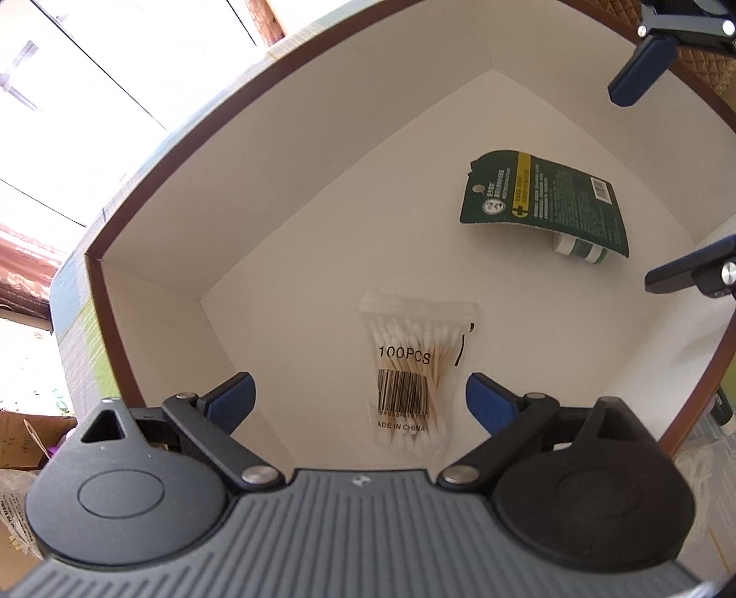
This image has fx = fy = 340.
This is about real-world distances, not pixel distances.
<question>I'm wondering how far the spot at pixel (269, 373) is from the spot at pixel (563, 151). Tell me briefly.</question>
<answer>Roughly 26.0cm.</answer>
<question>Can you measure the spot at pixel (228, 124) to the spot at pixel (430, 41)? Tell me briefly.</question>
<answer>That's roughly 17.0cm.</answer>
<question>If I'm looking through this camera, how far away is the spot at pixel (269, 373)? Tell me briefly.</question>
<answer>Roughly 21.8cm from the viewpoint.</answer>
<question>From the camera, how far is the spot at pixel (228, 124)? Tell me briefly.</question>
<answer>17.7cm, roughly.</answer>
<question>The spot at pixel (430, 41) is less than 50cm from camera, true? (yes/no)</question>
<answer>yes</answer>
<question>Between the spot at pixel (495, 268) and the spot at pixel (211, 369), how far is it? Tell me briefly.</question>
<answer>About 18.6cm apart.</answer>
